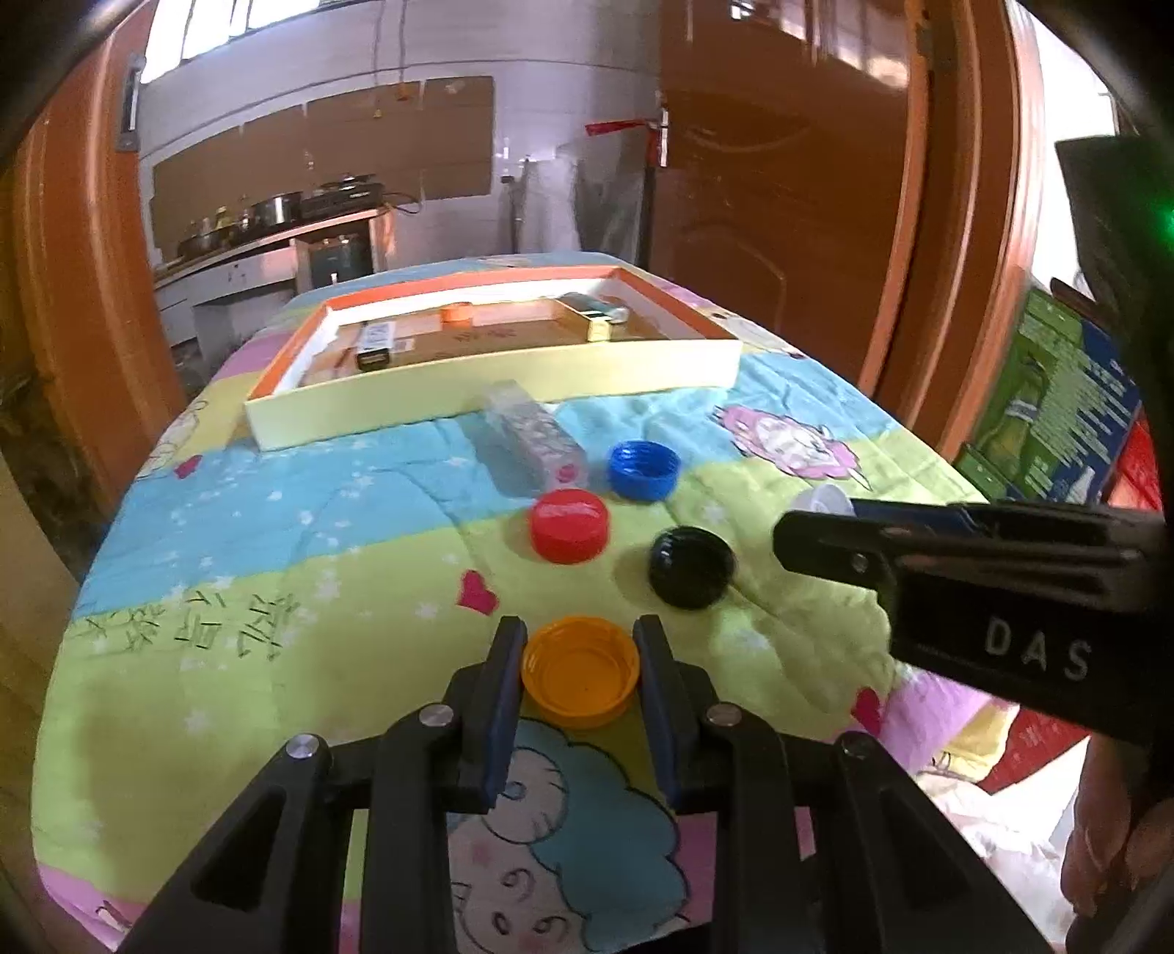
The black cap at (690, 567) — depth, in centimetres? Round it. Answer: 15cm
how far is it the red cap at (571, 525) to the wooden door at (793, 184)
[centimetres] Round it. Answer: 77cm
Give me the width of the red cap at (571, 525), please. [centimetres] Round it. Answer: 3cm
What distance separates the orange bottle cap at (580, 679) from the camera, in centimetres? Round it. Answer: 11cm
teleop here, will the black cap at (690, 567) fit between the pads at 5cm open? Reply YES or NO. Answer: YES
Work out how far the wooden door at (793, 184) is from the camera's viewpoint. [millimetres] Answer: 545mm
